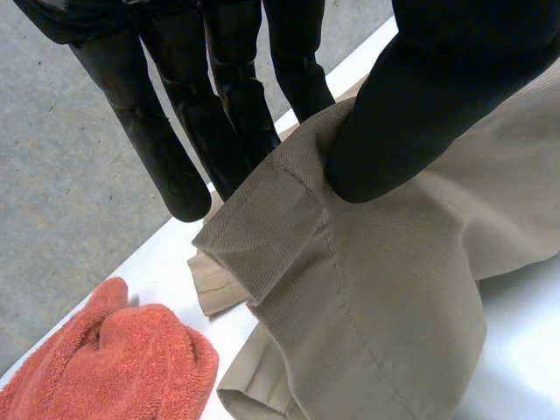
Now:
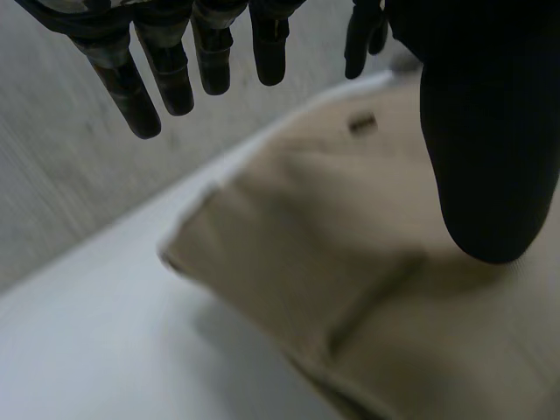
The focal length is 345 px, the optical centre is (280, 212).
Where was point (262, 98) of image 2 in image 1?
[352, 17]
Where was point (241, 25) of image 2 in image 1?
out of view
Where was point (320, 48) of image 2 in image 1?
out of view
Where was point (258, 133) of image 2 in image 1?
[352, 52]
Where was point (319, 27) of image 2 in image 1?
out of view
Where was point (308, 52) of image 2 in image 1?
out of view
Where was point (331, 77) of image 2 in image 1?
out of view
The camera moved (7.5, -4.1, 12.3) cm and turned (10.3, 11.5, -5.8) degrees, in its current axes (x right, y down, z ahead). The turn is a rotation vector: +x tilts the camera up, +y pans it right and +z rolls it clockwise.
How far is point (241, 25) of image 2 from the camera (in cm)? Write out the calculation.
Same point in image 1: out of view, so can't triangulate
Depth ≈ 69.1 cm
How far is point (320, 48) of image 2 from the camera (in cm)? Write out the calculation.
Same point in image 1: out of view, so can't triangulate
Depth ≈ 83.3 cm
